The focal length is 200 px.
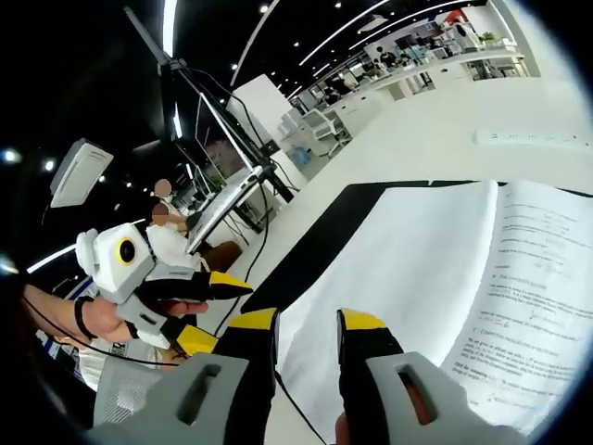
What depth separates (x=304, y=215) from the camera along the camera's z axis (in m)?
0.42

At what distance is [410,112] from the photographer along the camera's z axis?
0.50m

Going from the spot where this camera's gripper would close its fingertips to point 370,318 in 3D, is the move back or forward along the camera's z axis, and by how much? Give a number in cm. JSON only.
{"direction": "back", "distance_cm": 3.0}

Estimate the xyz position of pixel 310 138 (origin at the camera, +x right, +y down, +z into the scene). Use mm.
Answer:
(119, -1602, 3304)

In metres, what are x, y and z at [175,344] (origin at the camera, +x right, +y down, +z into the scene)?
(-0.110, 0.101, 0.117)

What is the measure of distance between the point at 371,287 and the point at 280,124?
4.49 meters

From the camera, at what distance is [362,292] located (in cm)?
18.7

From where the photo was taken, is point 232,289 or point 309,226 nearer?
point 232,289

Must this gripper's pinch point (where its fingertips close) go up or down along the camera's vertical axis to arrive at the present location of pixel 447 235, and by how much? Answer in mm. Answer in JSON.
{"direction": "up", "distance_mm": 53}

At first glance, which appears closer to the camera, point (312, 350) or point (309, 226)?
point (312, 350)

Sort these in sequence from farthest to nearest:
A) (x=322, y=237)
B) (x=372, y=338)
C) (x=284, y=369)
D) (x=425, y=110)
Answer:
1. (x=425, y=110)
2. (x=322, y=237)
3. (x=284, y=369)
4. (x=372, y=338)

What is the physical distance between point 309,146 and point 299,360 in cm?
369.2

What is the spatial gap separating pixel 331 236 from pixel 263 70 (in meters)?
5.39

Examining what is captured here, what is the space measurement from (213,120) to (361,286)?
0.46 metres

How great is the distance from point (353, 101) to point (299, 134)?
151.6 cm

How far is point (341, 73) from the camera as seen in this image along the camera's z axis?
3992 millimetres

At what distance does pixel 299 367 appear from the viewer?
0.16 metres

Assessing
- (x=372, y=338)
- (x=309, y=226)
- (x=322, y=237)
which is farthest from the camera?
(x=309, y=226)

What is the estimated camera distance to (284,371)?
164 mm

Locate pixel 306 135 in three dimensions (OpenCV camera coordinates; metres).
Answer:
(0.035, -1.672, 3.329)

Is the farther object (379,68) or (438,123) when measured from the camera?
(379,68)

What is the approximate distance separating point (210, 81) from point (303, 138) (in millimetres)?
2413

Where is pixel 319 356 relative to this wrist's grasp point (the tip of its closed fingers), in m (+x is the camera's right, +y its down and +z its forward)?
(0.010, 0.062, 0.032)

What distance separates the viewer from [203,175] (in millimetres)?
1206

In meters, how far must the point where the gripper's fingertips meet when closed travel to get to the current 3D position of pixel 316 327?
0.08

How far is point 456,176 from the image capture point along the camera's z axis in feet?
0.67

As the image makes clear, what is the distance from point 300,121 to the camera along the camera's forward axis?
3.15 meters
